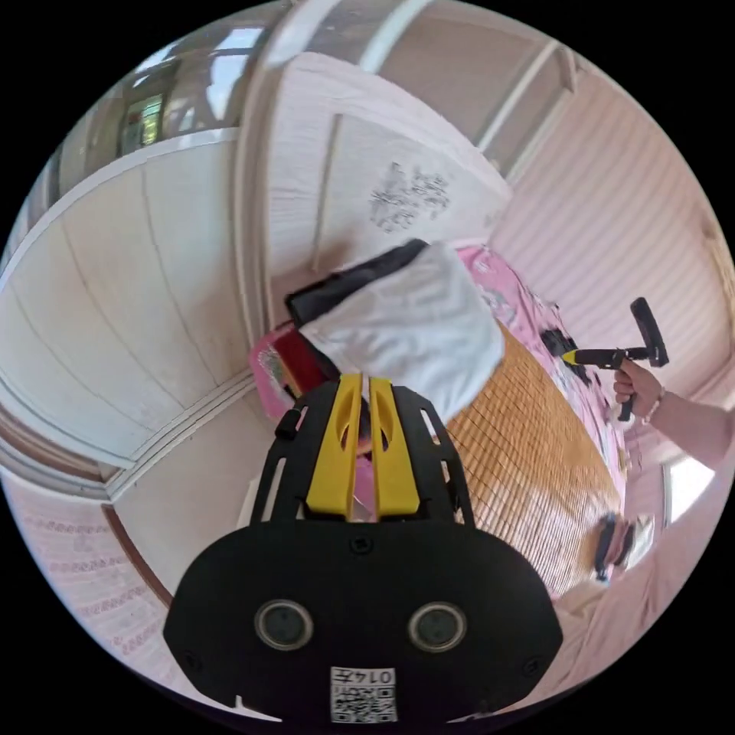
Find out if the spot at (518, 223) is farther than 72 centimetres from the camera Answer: yep
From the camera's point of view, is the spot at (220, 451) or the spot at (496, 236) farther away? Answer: the spot at (496, 236)
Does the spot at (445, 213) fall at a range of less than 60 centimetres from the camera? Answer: nope
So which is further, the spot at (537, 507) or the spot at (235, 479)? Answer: Farther: the spot at (235, 479)
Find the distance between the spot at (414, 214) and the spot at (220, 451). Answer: It's about 130.4 centimetres.
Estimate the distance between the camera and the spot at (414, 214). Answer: Roughly 65.0 centimetres.
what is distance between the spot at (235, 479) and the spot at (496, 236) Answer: Roughly 272.3 centimetres.
